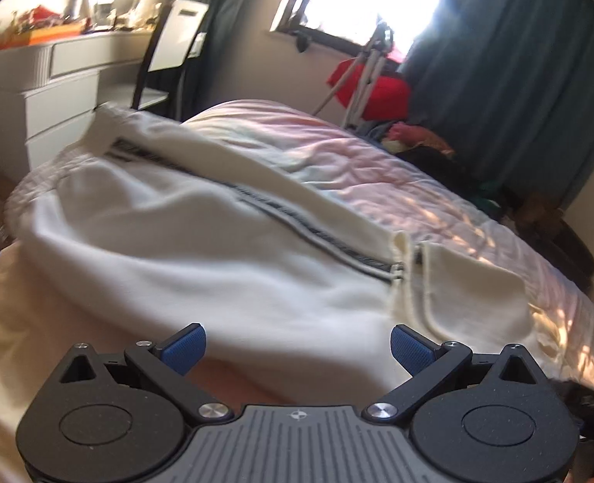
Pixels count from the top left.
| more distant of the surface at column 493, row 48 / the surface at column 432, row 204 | The surface at column 493, row 48 |
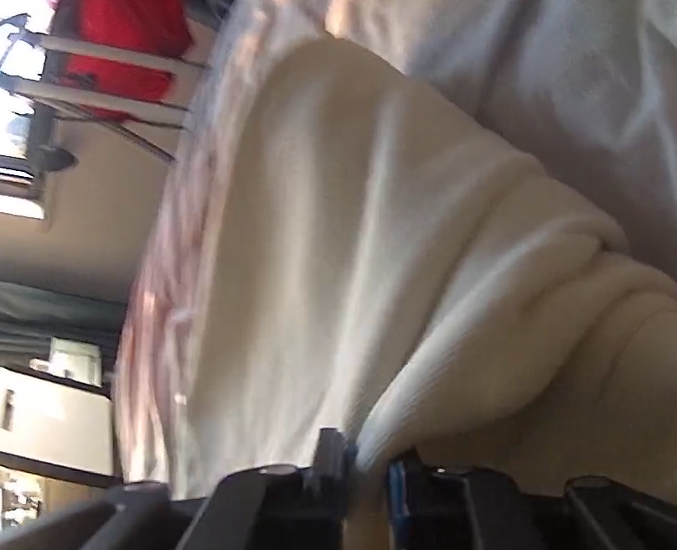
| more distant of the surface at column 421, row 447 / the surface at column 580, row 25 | The surface at column 580, row 25 |
